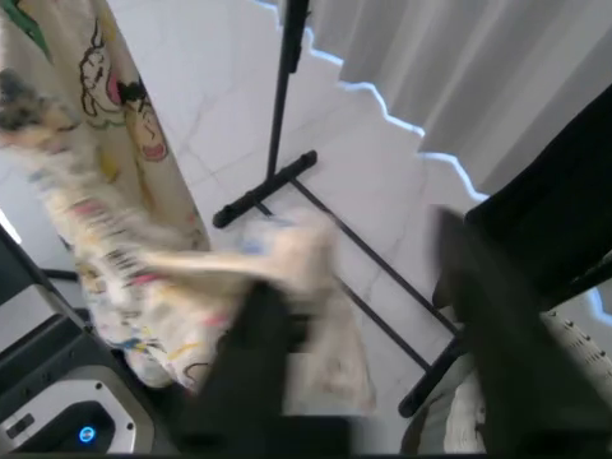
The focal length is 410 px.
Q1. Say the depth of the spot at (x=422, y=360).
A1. I'd say 109.6 cm.

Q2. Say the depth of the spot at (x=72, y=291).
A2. I'd say 101.4 cm.

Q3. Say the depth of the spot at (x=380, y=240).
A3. I'd say 125.6 cm.

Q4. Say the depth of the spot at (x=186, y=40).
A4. I'd say 152.7 cm.

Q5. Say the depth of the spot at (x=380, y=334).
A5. I'd say 111.5 cm.

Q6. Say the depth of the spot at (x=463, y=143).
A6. I'd say 136.7 cm.

